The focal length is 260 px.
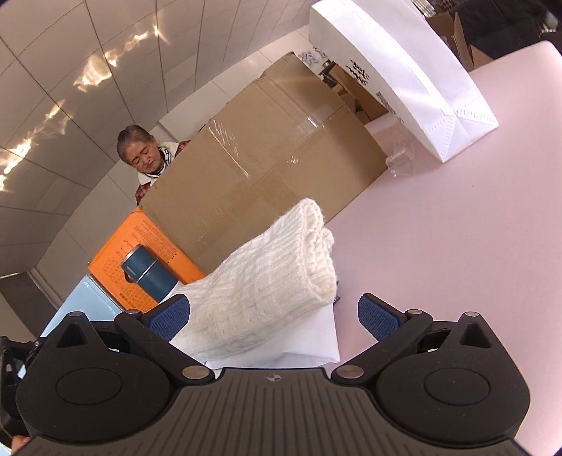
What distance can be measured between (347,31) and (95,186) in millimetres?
4484

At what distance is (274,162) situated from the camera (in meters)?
0.441

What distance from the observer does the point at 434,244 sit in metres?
0.202

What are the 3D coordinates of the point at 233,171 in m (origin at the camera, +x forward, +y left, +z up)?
(0.446, 0.067, 0.108)

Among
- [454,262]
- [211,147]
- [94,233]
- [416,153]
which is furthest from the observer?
[94,233]

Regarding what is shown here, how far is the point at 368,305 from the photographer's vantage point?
115 millimetres

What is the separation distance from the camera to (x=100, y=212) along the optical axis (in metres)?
3.569

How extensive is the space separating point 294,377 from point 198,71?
4.302 metres

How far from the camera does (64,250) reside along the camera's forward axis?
3.359 meters

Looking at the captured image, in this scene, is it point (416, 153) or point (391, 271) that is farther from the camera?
point (416, 153)

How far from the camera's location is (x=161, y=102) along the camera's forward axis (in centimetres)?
332.0

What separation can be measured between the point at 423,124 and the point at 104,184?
447.0 cm

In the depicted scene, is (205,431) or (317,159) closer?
(205,431)

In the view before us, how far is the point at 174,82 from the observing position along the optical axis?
10.119 ft

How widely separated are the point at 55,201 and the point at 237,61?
382.2 centimetres

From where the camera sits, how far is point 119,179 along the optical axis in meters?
3.667

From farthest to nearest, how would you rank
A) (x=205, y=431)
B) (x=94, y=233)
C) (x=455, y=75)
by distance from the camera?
(x=94, y=233) > (x=455, y=75) > (x=205, y=431)

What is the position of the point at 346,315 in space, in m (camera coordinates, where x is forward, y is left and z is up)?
(0.226, -0.068, -0.075)

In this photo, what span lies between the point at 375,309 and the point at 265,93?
41.5cm

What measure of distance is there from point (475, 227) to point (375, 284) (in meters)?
0.108

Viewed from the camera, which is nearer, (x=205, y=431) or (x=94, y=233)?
(x=205, y=431)

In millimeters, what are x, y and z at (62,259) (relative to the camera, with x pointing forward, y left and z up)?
(3344, 3505, -426)

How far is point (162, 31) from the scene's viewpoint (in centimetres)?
192.5
